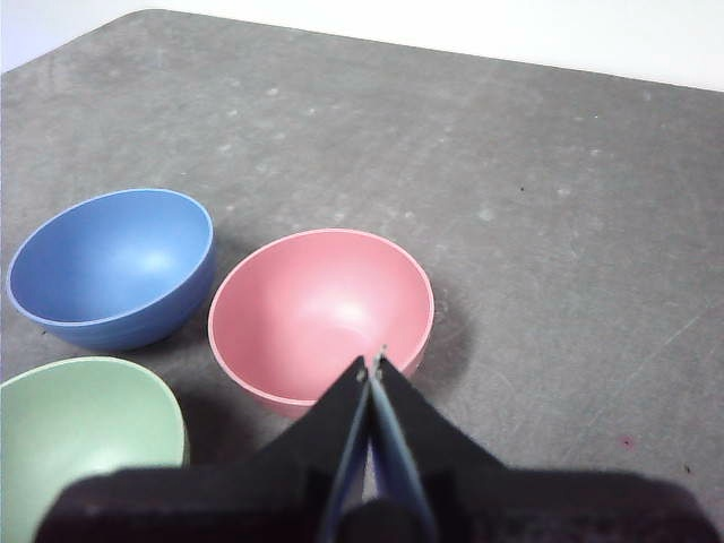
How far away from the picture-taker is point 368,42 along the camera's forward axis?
2.639 ft

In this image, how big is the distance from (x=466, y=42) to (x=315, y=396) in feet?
1.974

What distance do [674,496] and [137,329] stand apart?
362 millimetres

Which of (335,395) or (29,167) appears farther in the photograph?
(29,167)

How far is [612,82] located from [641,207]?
0.861 ft

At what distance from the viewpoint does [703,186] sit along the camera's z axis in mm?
518

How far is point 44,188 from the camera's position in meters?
0.566

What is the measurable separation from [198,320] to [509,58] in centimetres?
58.2

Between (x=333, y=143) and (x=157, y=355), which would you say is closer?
(x=157, y=355)

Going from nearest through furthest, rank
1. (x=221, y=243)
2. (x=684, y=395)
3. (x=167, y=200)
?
1. (x=684, y=395)
2. (x=167, y=200)
3. (x=221, y=243)

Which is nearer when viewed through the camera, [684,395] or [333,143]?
[684,395]

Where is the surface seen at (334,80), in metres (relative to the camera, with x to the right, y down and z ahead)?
(-0.052, -0.266, 0.718)

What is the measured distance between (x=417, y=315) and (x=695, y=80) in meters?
0.562

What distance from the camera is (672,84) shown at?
2.185ft

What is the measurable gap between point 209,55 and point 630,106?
0.604 m

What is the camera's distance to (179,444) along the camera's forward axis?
27.8 centimetres

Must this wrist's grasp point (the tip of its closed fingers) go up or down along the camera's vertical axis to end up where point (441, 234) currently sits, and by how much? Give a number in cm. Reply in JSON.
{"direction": "up", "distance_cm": 6.0}

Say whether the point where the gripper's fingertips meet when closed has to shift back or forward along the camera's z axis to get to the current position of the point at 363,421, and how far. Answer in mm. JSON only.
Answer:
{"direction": "back", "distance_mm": 25}

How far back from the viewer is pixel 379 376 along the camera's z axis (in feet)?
0.377

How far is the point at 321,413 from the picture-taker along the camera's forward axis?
9.7cm

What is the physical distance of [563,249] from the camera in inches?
18.34

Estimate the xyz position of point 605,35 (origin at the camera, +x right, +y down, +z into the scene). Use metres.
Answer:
(0.306, -0.306, 0.669)

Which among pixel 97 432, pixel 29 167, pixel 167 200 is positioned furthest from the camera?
pixel 29 167

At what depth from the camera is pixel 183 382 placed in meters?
0.388

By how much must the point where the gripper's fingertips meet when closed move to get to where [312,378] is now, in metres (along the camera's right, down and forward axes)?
(-0.043, 0.055, 0.247)

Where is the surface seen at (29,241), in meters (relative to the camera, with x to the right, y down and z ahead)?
(-0.262, -0.022, 0.394)

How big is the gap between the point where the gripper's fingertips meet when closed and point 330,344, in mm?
270
